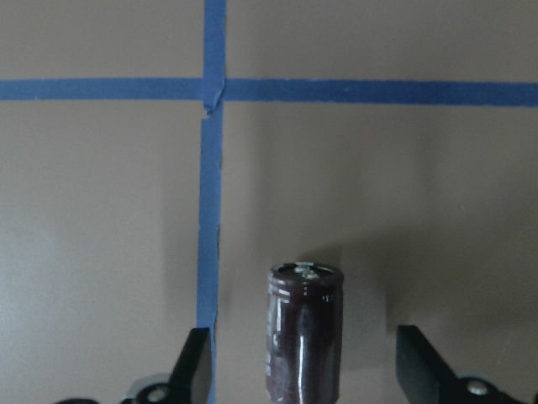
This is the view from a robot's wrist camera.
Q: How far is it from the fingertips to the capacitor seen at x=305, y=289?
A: Approximately 2.9 cm
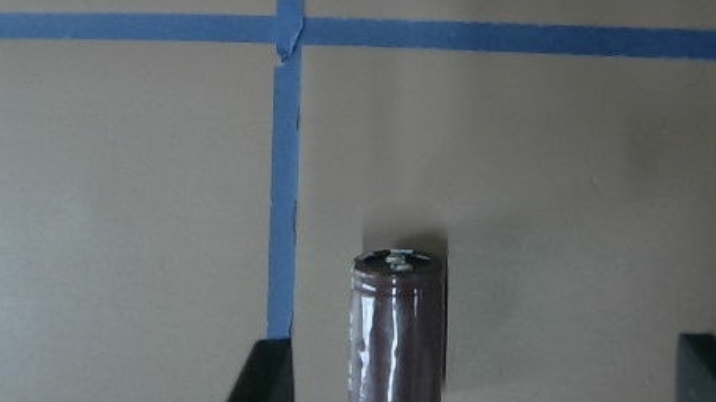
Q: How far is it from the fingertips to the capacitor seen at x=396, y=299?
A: Approximately 6.8 cm
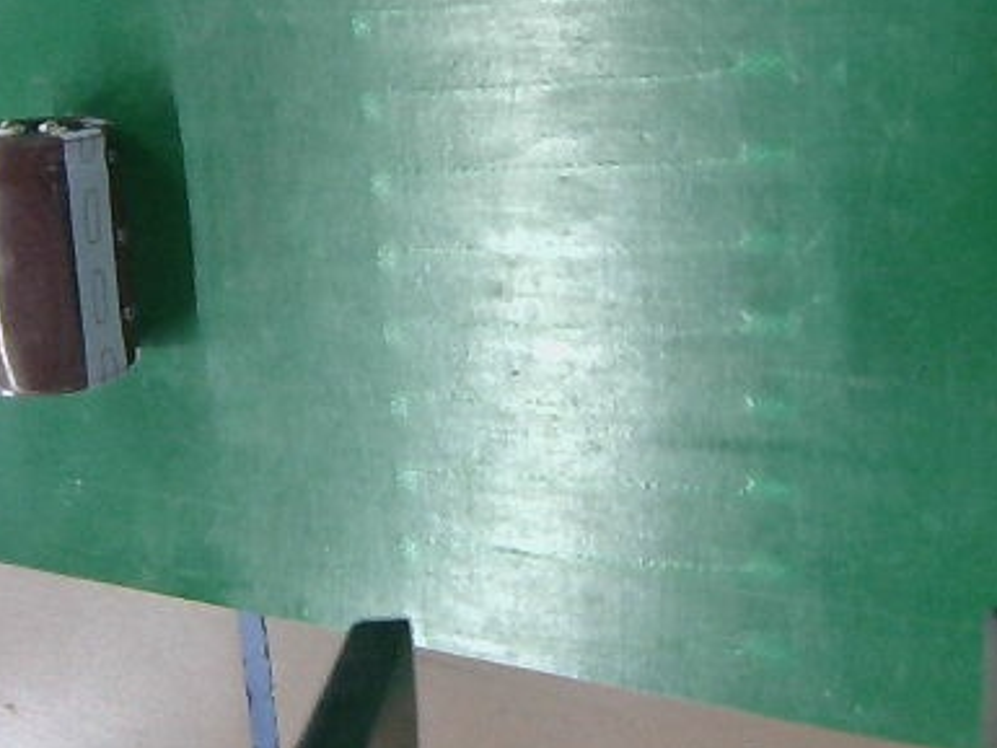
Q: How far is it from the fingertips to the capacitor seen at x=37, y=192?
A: Approximately 15.9 cm
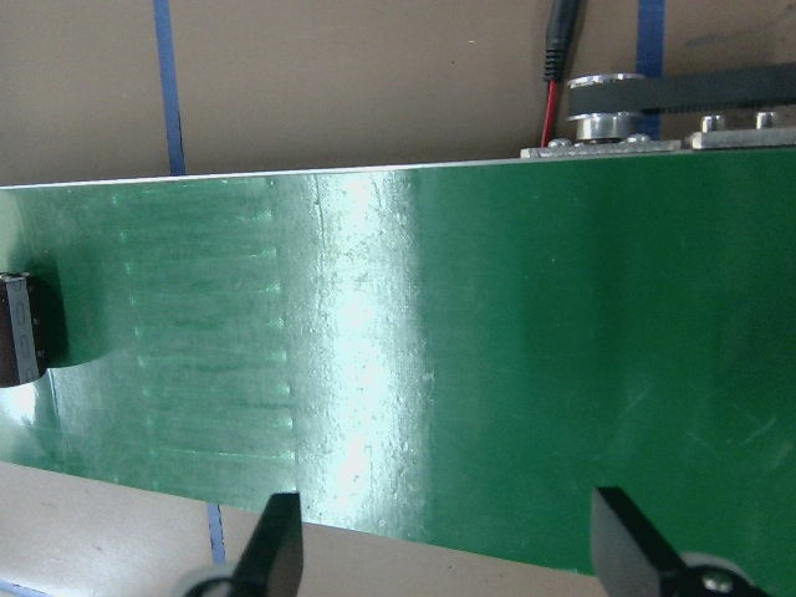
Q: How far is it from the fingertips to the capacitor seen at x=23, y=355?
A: Approximately 23.4 cm
